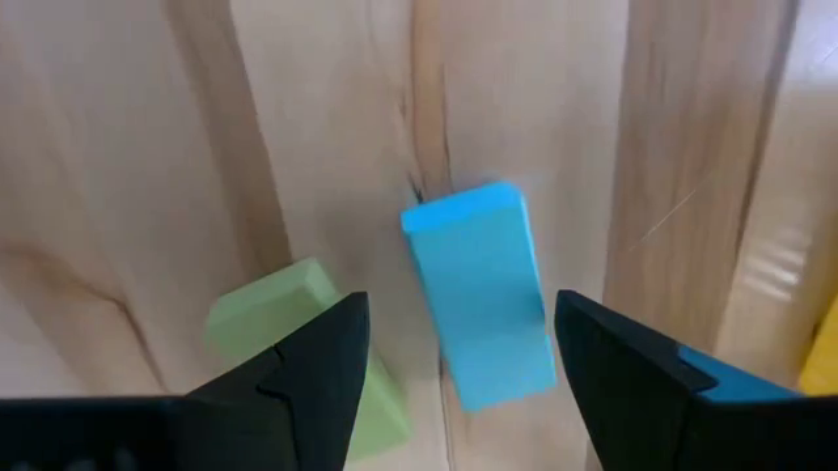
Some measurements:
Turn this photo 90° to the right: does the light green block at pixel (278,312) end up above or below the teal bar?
above
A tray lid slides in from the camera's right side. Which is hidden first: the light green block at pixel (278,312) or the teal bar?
the teal bar
